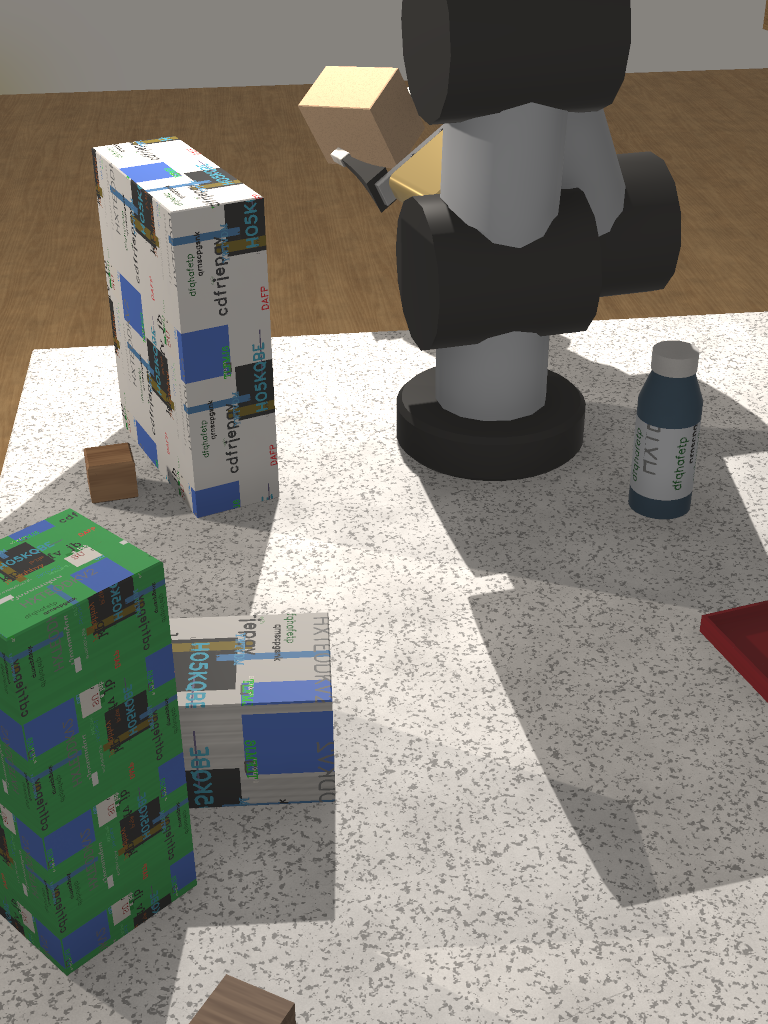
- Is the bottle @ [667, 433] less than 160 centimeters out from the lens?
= yes
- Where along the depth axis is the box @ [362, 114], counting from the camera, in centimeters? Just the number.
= 120.2
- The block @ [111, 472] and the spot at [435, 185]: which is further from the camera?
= spot at [435, 185]
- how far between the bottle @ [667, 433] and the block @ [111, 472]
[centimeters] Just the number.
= 37.6
